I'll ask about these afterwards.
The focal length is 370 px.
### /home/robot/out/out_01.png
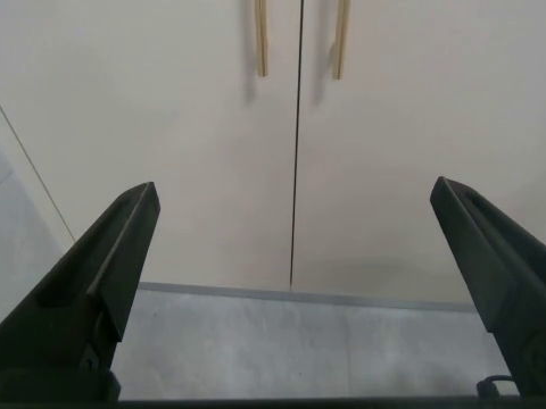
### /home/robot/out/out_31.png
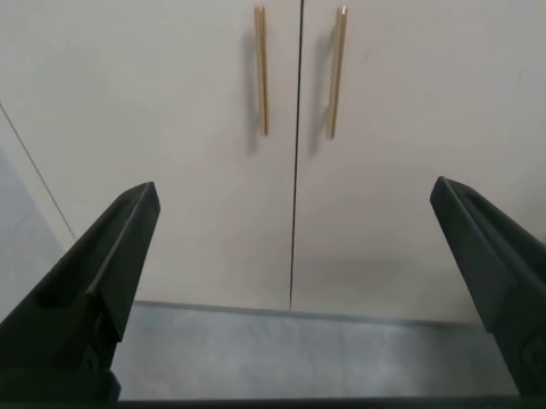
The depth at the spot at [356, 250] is 59.0 cm.
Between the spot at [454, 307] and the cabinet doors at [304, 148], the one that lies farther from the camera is the spot at [454, 307].
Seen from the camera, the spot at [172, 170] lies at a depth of 50.3 cm.
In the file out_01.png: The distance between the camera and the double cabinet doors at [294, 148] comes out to 46.5 cm.
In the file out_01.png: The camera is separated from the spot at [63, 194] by 54.9 cm.
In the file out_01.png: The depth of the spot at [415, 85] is 40.0 cm.
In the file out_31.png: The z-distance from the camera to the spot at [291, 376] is 73.7 cm.
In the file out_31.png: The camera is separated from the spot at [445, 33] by 36.0 cm.
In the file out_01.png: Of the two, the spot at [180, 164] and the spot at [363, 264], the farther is the spot at [363, 264].
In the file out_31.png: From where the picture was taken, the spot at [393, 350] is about 76.9 cm away.
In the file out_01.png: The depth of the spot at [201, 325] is 73.7 cm.
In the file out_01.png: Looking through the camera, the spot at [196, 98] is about 42.7 cm away.
